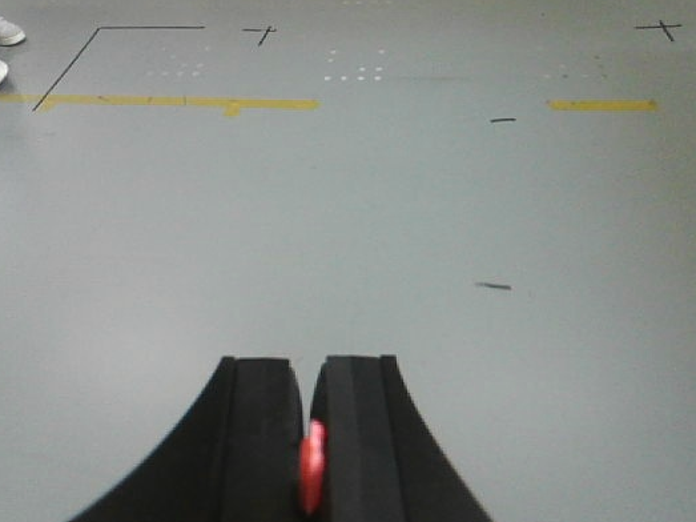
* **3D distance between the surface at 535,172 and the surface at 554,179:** 4.9 centimeters
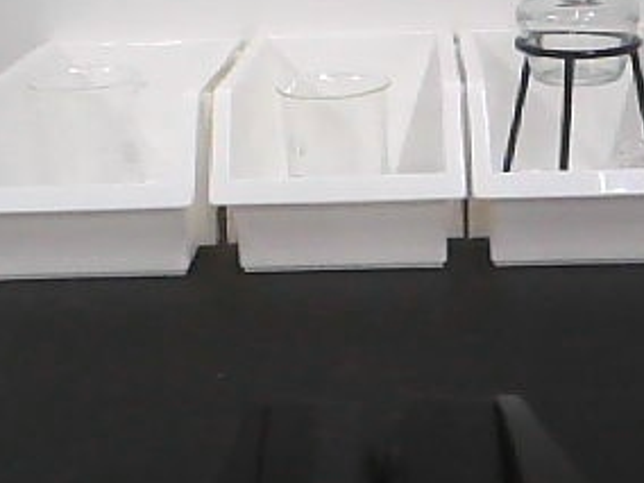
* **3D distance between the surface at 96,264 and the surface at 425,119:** 23.3 centimeters
